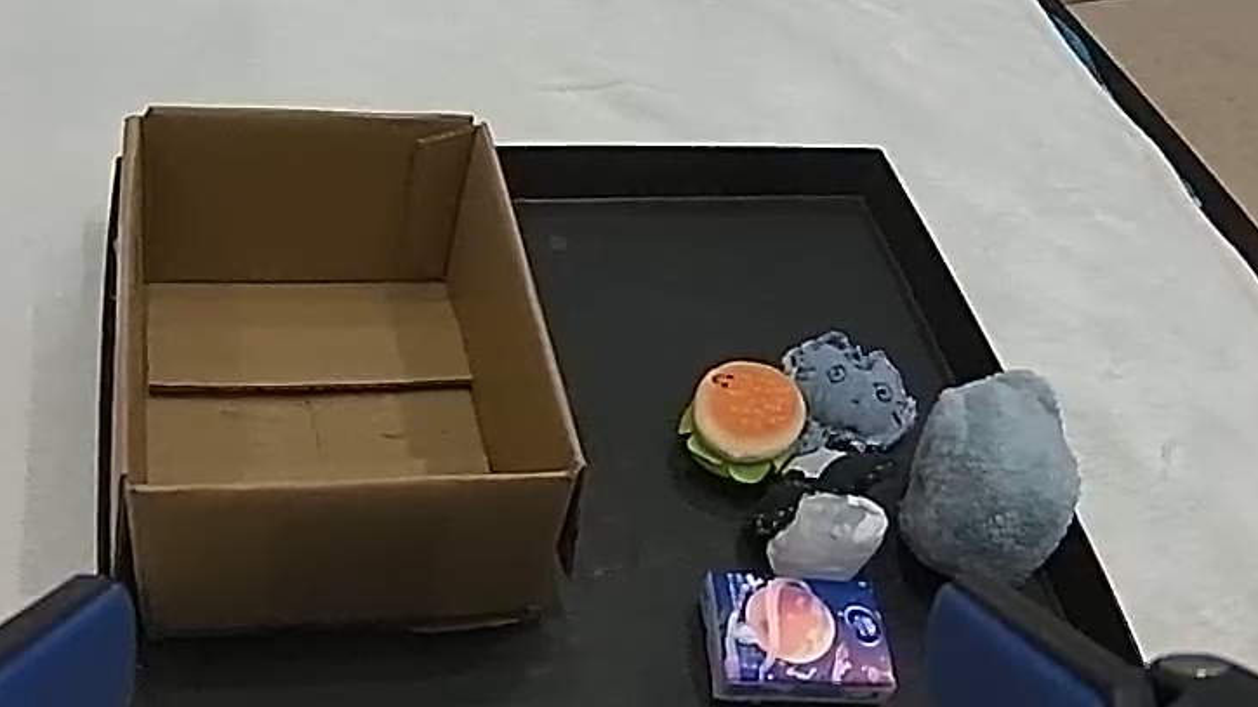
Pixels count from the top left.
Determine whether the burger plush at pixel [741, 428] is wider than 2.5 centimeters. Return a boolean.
True
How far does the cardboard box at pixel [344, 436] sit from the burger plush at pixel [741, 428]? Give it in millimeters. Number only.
160
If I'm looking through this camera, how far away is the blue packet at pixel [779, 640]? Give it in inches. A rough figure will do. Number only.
18
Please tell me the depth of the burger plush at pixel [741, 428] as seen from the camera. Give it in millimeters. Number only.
524
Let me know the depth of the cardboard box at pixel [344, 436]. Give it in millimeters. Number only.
512
